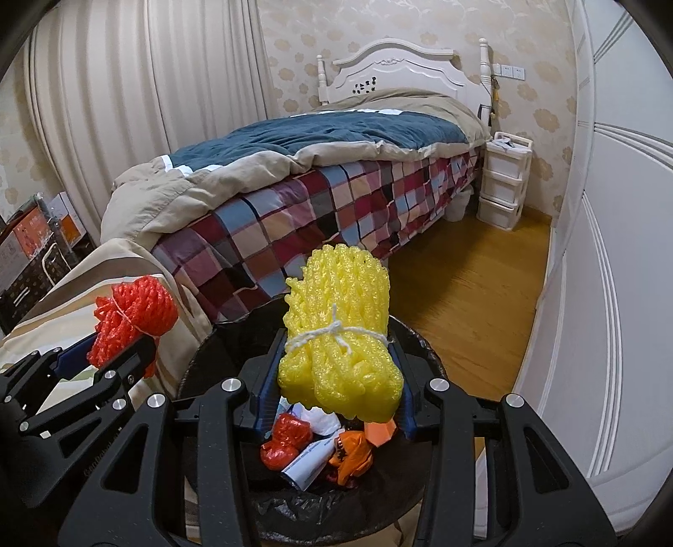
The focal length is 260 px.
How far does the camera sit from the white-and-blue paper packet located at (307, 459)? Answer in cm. About 22.5 cm.
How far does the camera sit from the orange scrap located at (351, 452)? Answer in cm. About 22.9 cm.
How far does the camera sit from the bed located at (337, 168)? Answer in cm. About 60.7 cm.
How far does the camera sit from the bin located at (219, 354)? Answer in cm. About 28.0 cm.
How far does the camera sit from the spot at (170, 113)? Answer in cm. About 136.1 cm.
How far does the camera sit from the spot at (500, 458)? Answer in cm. About 5.0 cm.
